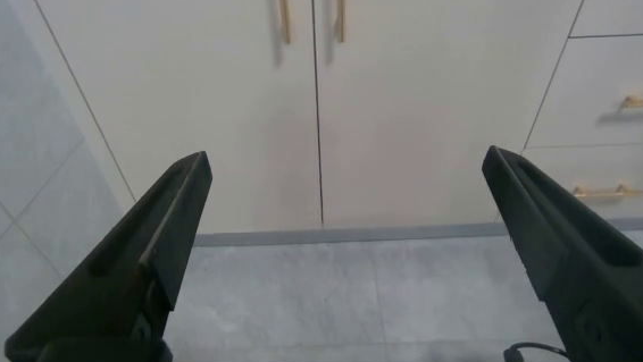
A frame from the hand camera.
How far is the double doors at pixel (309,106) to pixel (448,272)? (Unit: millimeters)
Best guess: 558 mm.
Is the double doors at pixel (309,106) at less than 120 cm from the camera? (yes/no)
yes
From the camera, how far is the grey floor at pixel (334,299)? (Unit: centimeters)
It's 88.2 cm away.
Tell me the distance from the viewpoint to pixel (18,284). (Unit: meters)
Around 0.543 m.
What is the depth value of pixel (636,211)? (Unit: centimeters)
Looks like 91.0 cm.
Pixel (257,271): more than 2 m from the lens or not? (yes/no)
no
